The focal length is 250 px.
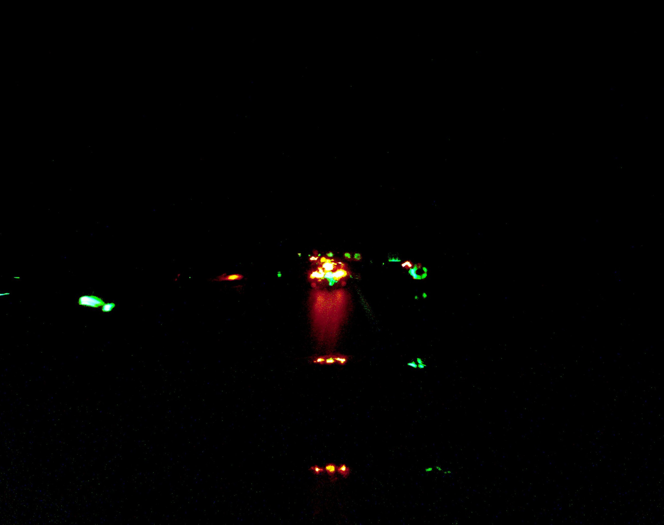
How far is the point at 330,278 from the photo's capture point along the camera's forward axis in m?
14.5

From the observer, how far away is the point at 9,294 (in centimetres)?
321

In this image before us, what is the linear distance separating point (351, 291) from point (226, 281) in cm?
628

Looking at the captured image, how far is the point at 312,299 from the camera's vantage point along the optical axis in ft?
35.1

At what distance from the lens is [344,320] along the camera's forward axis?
683 centimetres

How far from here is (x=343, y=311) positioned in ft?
25.2

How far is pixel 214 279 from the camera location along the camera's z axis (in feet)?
27.5

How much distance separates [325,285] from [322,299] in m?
3.98

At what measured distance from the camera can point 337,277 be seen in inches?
570

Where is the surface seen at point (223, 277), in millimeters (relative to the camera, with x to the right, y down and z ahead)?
(-4041, 580, 8874)

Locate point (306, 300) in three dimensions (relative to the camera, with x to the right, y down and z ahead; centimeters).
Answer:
(-126, 161, 1041)

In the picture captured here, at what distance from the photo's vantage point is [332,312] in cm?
751

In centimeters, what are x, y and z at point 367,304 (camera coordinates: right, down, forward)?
(111, 152, 883)

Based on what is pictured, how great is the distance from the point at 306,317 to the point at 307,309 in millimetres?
1355

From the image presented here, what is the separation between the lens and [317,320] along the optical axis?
22.3 feet
